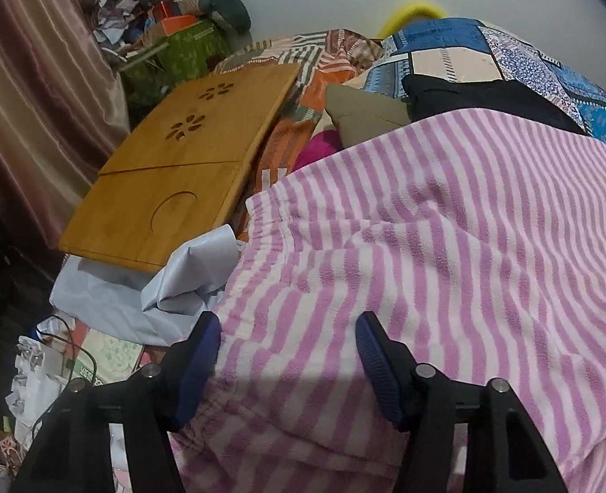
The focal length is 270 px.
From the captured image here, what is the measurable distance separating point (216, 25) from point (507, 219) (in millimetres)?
1523

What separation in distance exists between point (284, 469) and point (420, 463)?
0.061 meters

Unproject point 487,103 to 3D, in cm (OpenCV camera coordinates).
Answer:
(17.7, -13.5, 18.7)

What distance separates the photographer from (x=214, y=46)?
1.031 metres

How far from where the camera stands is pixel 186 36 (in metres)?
0.855

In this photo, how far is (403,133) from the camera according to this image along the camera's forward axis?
0.183m

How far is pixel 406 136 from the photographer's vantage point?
0.595ft

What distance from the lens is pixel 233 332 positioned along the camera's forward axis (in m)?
0.117

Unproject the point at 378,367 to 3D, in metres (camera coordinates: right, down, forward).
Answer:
(0.027, 0.042, 0.085)

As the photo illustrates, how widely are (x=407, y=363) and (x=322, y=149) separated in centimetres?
23.1

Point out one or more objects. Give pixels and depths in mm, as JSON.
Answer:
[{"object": "pink-and-white striped pants", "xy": [442, 251], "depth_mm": 126}, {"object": "wooden lap tray", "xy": [181, 158], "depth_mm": 358}, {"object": "gathered waistband", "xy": [279, 211], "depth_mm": 195}]

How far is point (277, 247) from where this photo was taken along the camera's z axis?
0.167 meters

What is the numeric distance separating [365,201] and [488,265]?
0.300 ft

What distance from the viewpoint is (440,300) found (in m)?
0.119

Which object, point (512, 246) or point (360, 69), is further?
point (360, 69)

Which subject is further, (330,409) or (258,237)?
(258,237)

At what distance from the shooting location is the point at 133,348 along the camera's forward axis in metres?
0.308

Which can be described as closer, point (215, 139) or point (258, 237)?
point (258, 237)
